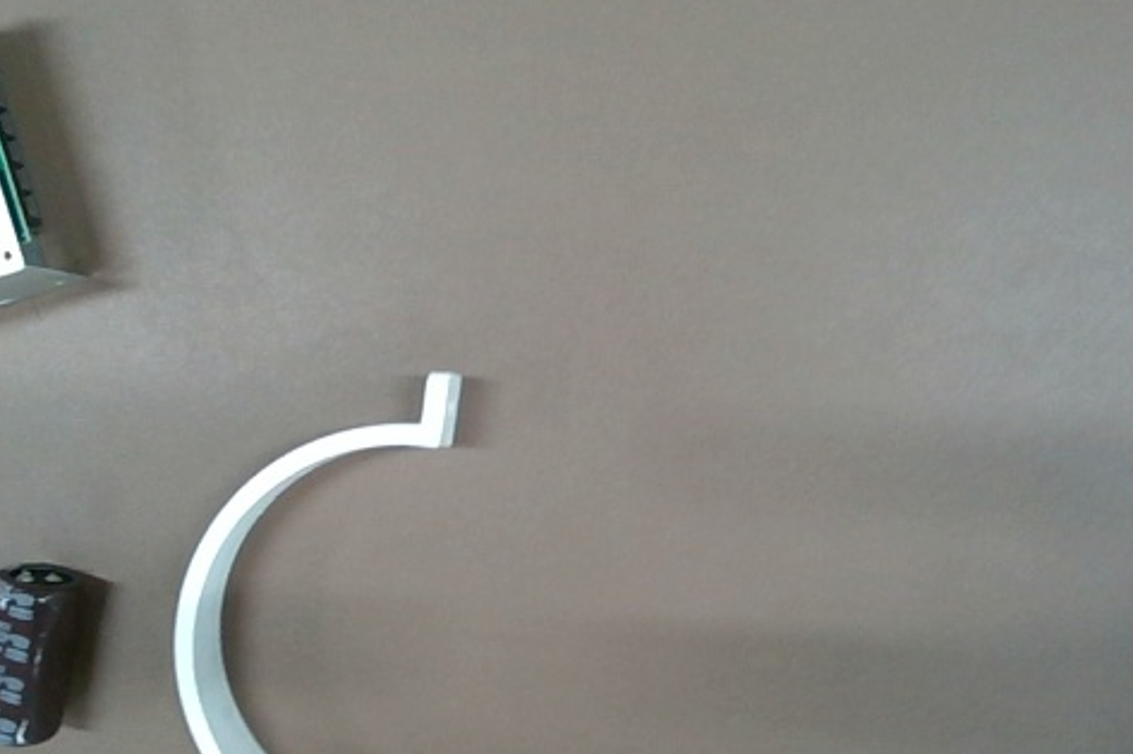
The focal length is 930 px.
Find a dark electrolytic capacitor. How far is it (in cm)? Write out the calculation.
Location: (34, 604)
Opposite edges: (13, 746), (43, 564)
Size in the image = √((43 − 13)² + (746 − 564)²) = 184 px
Physical size ≈ 6.6 cm
Depth = focal length × physical size / size in the image = 930 × 6.6 / 184 = 33.4 cm
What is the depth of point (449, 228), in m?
0.325
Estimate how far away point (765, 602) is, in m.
0.331
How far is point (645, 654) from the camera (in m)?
0.337
